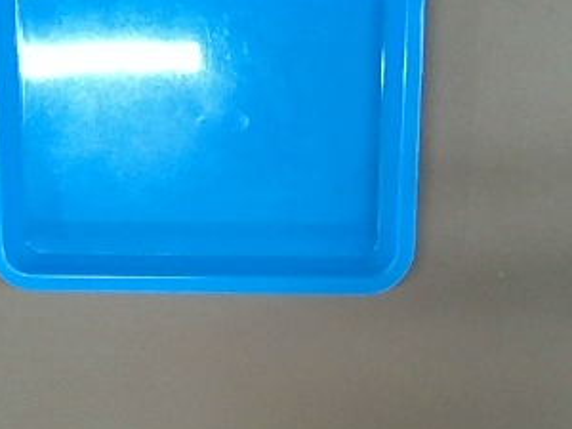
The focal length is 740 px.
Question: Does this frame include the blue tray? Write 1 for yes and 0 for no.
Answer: 1

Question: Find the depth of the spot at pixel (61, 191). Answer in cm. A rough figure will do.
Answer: 59 centimeters

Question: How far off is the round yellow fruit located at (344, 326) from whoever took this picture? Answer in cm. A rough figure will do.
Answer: no round yellow fruit in this image

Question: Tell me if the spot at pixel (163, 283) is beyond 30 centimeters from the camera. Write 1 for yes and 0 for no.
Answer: 1

